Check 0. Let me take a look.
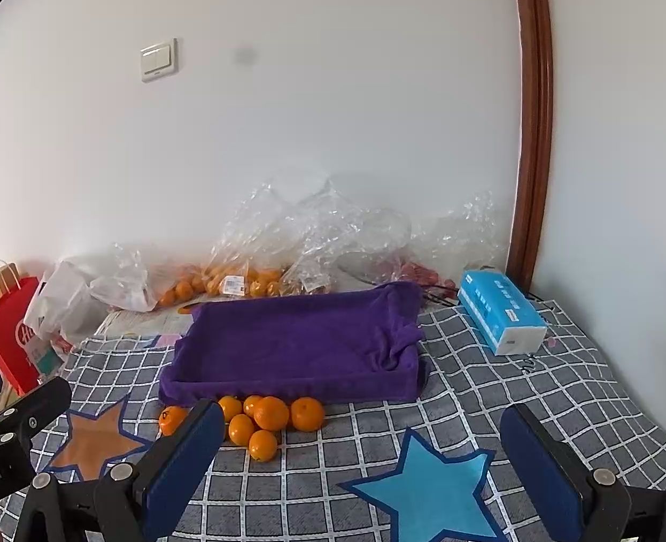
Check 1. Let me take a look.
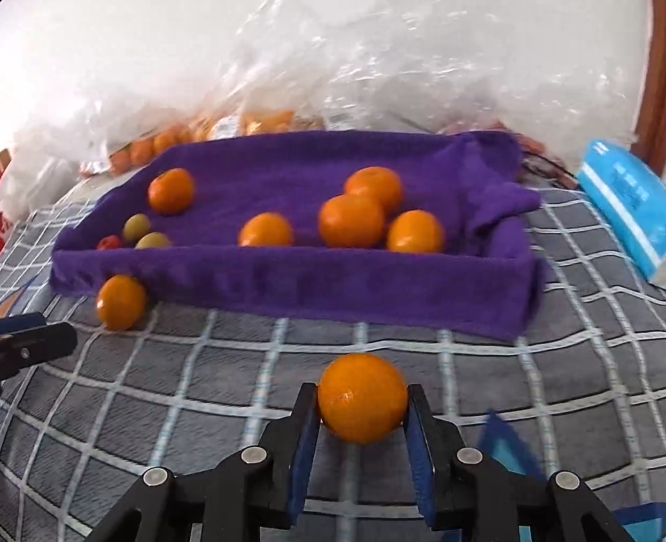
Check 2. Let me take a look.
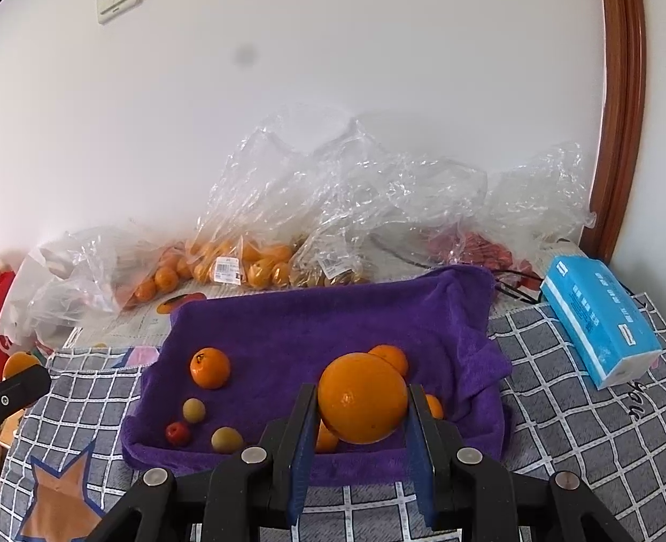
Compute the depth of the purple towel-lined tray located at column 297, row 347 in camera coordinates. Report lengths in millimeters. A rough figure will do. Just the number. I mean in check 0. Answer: 485
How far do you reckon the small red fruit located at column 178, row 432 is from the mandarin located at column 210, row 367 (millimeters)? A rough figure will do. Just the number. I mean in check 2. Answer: 74
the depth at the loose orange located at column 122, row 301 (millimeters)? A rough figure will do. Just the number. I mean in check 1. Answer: 164
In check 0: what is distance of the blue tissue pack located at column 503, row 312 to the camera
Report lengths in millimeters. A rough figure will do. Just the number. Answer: 427
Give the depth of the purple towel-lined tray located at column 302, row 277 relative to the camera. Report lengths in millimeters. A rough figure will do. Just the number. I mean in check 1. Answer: 159
